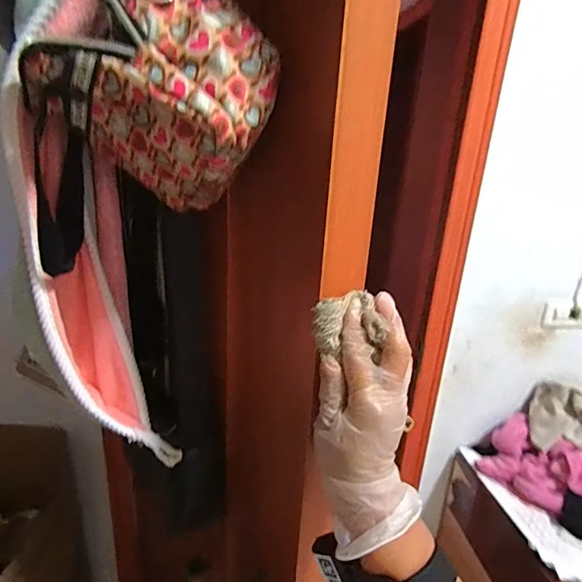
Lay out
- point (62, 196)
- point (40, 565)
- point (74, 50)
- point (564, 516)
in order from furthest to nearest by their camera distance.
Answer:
1. point (564, 516)
2. point (40, 565)
3. point (62, 196)
4. point (74, 50)

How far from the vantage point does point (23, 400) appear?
131.2 cm

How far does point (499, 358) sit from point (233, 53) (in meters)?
1.220

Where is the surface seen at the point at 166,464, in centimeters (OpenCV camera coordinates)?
(-14.0, 19.4, 45.5)

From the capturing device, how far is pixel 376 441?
11.62 inches

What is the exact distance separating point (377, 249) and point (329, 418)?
101.9cm

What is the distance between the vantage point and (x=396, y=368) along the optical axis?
1.028 ft

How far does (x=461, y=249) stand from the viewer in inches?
44.16

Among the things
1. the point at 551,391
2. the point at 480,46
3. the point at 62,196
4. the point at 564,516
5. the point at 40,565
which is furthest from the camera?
the point at 551,391

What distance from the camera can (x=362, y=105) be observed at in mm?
281

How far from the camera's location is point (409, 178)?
3.965 ft

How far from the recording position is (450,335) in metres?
1.234

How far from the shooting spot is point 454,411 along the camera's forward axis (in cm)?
131.2

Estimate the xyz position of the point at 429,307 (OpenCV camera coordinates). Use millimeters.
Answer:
(365, 47, 1178)

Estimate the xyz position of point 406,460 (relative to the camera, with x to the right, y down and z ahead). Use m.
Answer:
(0.355, 0.531, 1.346)

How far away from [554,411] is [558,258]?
412 mm

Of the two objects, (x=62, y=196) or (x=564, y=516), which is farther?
(x=564, y=516)

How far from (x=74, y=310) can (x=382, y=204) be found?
1.007 metres

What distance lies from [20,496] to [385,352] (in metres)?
1.500

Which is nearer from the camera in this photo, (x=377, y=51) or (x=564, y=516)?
(x=377, y=51)

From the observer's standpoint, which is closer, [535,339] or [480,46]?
[480,46]

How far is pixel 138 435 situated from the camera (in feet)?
1.442

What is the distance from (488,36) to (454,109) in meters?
0.155
